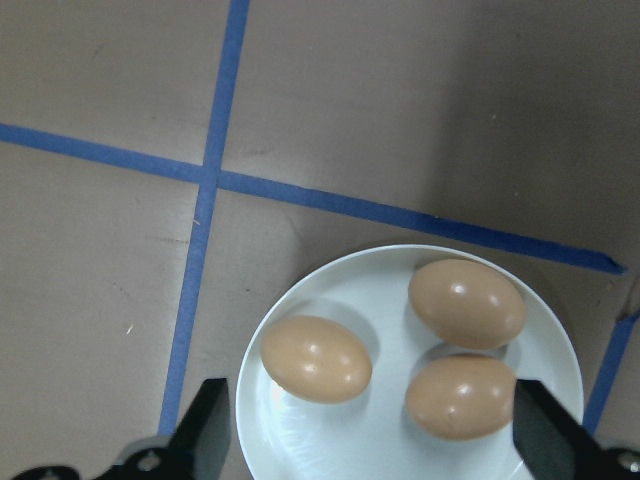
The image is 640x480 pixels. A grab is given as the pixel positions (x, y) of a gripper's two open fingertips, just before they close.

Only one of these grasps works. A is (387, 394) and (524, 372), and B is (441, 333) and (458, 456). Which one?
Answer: A

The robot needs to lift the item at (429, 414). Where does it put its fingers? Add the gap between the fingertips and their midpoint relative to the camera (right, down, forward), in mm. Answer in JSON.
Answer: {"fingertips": [[388, 414], [526, 354]], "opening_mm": 80, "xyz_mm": [71, 78, 248]}

